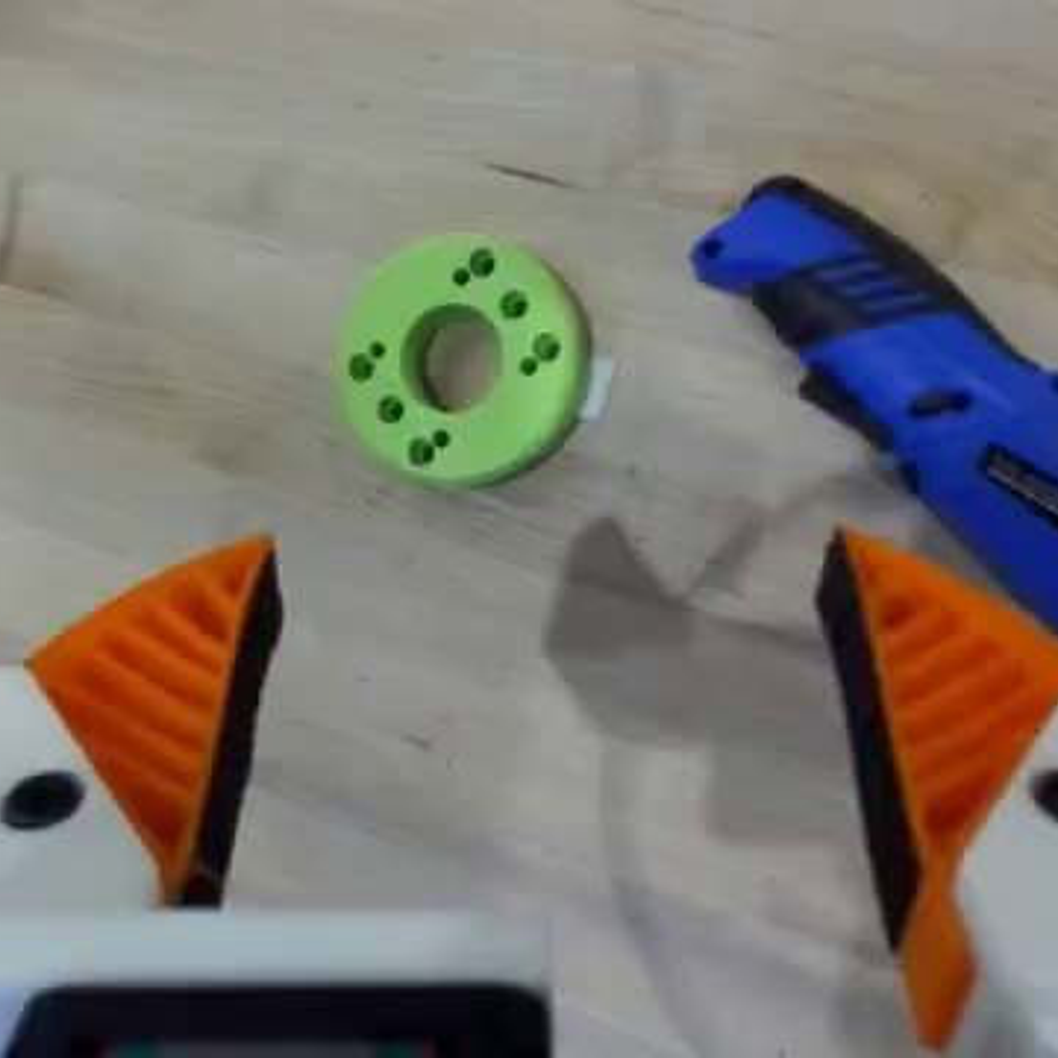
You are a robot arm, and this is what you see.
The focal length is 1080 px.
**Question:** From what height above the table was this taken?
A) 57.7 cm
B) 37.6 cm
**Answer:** B) 37.6 cm

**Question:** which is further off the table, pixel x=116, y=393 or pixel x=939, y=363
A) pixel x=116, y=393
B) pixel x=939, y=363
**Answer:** B) pixel x=939, y=363

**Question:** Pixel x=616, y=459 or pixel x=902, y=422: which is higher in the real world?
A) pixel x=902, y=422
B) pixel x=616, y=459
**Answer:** A) pixel x=902, y=422

